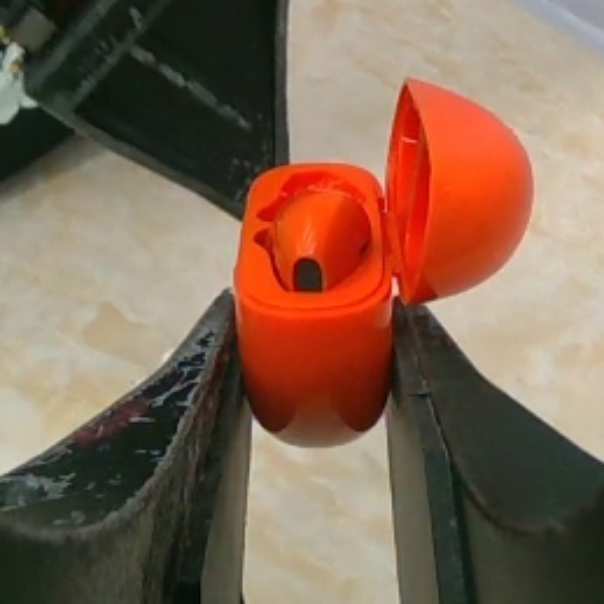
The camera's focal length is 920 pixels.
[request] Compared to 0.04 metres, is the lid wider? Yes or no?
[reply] no
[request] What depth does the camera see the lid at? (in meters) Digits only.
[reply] 0.114
